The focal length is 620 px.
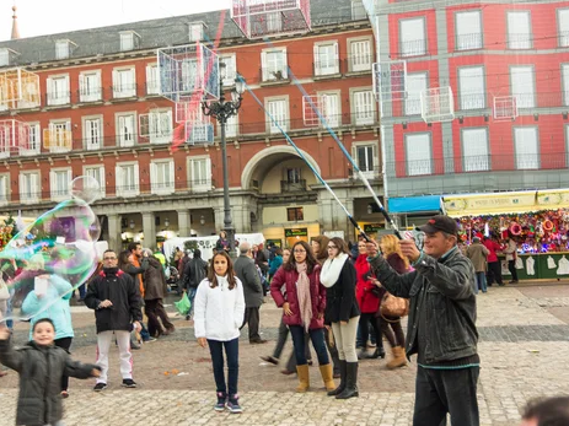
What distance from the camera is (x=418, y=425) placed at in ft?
11.8

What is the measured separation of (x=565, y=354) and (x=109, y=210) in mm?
35128

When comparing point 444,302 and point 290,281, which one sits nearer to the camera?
point 444,302

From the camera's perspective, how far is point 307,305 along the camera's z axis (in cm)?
669

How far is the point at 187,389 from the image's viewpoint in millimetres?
7097

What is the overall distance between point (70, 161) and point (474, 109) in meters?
26.0

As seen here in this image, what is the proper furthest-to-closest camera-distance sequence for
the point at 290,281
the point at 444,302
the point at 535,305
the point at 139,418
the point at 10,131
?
the point at 10,131
the point at 535,305
the point at 290,281
the point at 139,418
the point at 444,302

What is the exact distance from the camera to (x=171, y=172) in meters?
39.2

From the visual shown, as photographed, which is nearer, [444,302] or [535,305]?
[444,302]

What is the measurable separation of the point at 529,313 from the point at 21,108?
3805cm

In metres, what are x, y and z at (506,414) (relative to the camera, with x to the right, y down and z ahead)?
(2.00, 1.81, 5.53)

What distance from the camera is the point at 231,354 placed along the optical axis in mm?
6175

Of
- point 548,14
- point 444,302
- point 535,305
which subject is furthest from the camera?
point 548,14

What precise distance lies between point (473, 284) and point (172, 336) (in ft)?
28.5

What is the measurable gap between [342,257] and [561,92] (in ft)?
87.0

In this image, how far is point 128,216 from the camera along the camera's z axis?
4180 cm

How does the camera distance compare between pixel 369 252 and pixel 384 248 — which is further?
pixel 384 248

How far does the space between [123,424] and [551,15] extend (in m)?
29.1

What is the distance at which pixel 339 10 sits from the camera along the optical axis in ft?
126

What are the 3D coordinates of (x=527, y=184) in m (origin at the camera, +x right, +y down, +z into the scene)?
(11.42, -1.33, 29.01)

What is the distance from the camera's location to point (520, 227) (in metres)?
19.4

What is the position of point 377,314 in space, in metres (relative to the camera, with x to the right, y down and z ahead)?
(1.23, 1.34, 8.14)

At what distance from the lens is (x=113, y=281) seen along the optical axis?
7.49 m
